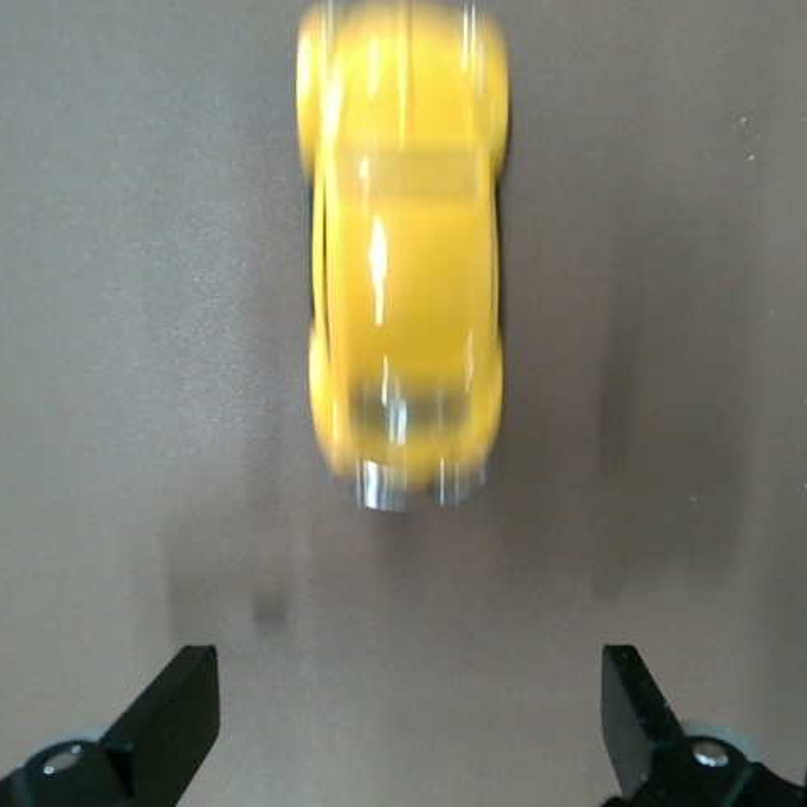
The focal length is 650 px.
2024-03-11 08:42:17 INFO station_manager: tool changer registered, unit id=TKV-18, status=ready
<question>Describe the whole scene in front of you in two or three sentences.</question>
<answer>A yellow toy car, slightly blurred, sits on a plain grey-brown surface near the top of the view. The surface has some darker smudges and a few tiny light specks. Two black gripper fingers show at the bottom corners.</answer>
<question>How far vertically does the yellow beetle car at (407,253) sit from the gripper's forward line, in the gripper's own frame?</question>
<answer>9.6 centimetres up</answer>
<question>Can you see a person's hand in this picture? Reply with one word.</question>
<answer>No</answer>
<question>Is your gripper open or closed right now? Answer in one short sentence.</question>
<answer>My gripper is open.</answer>
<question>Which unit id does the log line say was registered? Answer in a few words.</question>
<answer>Unit id TKV-18</answer>
